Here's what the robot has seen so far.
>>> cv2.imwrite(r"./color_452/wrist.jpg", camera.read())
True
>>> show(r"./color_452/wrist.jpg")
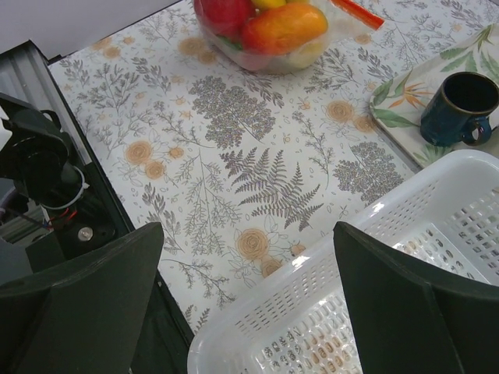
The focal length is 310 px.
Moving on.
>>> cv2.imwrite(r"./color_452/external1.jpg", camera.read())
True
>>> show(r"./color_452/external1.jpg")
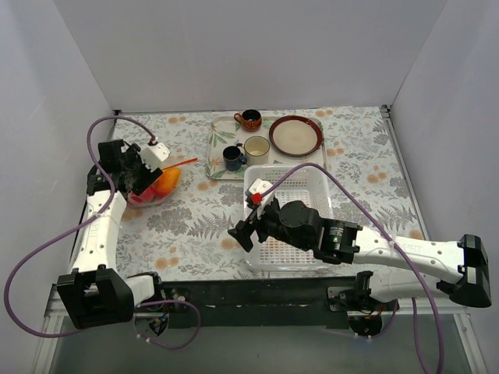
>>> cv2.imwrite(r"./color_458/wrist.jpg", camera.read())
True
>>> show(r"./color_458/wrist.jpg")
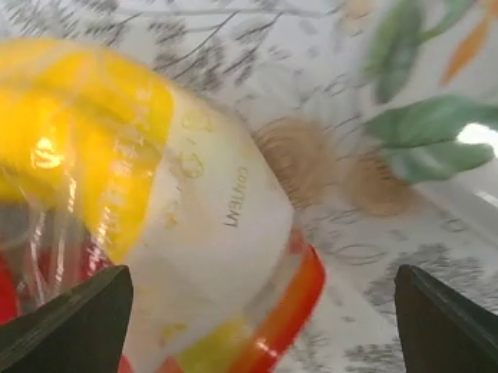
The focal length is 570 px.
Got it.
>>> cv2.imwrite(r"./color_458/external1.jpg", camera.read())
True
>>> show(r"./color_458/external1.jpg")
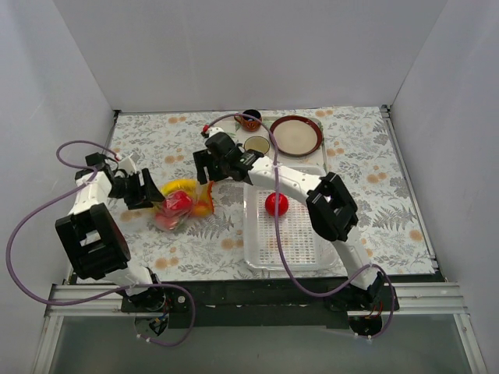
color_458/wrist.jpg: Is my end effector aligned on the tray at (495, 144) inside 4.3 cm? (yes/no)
No
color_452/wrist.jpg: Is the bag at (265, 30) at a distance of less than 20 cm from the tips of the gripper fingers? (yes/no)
No
